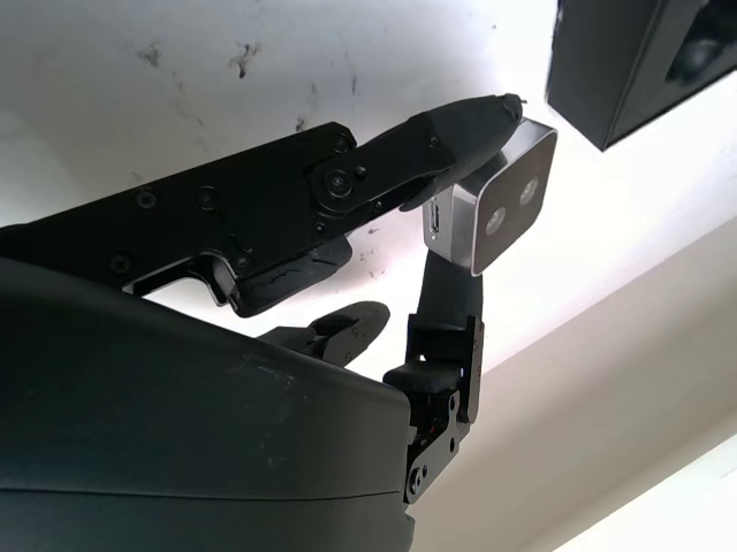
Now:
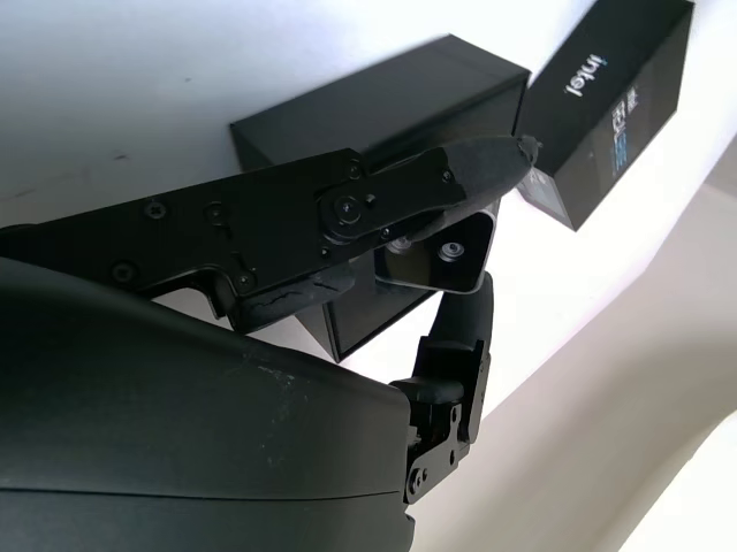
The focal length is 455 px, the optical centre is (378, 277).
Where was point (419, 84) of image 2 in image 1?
out of view
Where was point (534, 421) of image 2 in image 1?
[677, 293]
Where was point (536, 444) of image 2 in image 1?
[672, 316]
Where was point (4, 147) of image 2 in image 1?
out of view
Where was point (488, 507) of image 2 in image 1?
[610, 367]
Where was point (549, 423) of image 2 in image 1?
[693, 297]
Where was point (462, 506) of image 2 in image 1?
[584, 361]
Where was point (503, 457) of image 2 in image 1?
[635, 323]
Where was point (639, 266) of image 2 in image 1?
out of view
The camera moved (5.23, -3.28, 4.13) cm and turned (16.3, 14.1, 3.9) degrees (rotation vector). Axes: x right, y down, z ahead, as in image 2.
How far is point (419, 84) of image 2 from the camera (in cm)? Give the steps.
Same point in image 1: out of view, so can't triangulate
Depth: about 14.5 cm
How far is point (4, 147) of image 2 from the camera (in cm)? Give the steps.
Same point in image 1: out of view, so can't triangulate
Depth: about 10.3 cm
